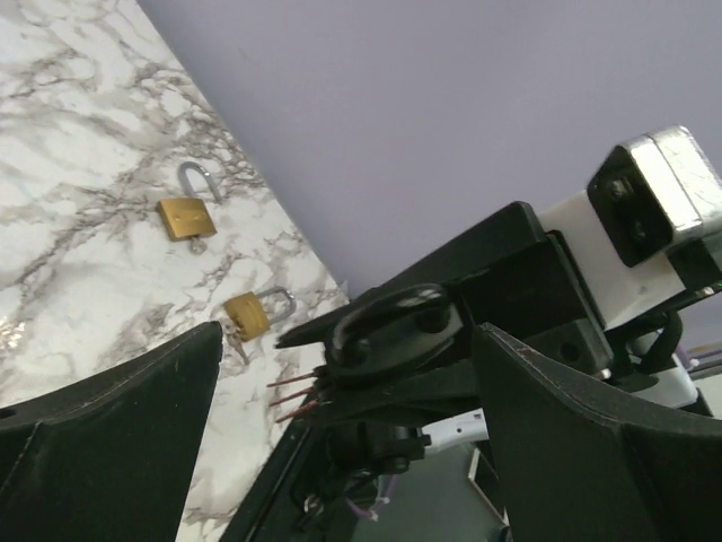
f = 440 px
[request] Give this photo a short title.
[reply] Robot grippers beside a marbled tabletop
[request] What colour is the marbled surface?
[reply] It is white with grey-brown veins.
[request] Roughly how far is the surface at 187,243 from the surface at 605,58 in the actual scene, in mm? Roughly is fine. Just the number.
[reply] 576
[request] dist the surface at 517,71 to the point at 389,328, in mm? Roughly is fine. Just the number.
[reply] 551
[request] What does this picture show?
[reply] A wrist camera looks past dark gripper fingers at a marble-patterned surface with two open padlocks on it, while another black robotic gripper reaches in from the right.
